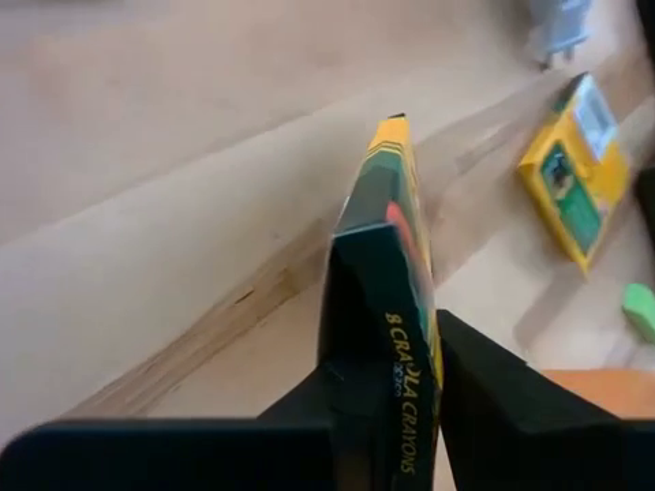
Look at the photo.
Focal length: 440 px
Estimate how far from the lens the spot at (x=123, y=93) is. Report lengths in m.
0.133 m
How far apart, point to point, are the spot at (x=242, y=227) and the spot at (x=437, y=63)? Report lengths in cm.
12.4 cm
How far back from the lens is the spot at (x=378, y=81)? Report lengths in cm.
18.3 cm
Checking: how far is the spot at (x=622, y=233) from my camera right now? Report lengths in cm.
28.3 cm
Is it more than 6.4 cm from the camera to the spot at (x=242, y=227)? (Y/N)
Y
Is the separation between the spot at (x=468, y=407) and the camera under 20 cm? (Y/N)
Y
